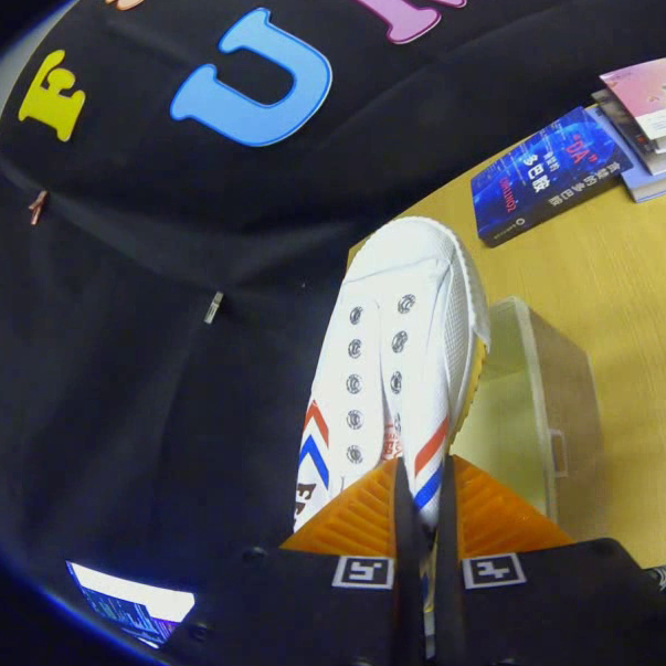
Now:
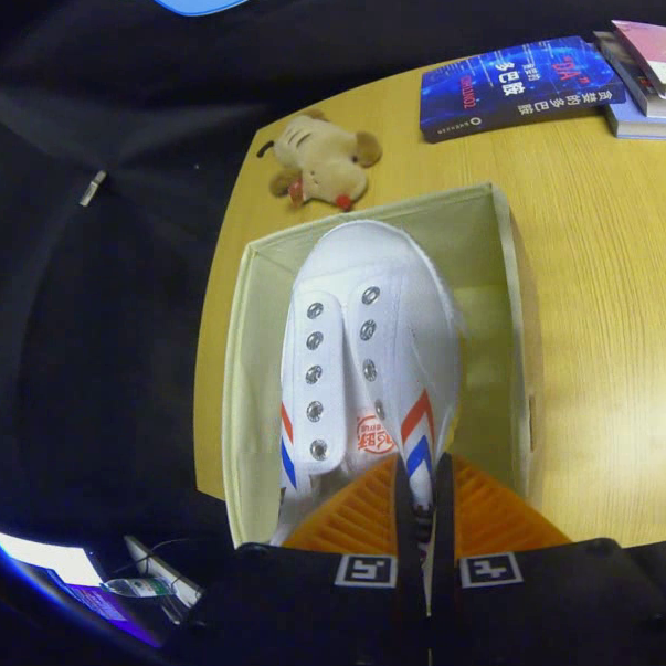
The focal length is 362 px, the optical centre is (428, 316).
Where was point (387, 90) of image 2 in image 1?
[446, 202]
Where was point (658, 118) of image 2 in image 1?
[664, 172]
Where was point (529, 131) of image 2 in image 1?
[565, 219]
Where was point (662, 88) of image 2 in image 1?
[654, 144]
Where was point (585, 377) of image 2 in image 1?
[641, 421]
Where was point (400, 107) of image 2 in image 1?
[460, 219]
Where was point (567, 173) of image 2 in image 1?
[602, 251]
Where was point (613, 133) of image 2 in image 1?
[632, 199]
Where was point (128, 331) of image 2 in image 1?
[258, 426]
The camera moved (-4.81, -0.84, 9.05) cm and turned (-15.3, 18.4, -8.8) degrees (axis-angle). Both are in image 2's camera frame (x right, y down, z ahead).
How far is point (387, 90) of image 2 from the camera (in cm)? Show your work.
Match in image 1: (446, 202)
Lens distortion: too large to triangulate
Depth by eye ≈ 54.5 cm
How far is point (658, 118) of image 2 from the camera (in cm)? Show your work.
Match in image 1: (664, 172)
Lens distortion: too large to triangulate
Depth by eye ≈ 29.6 cm
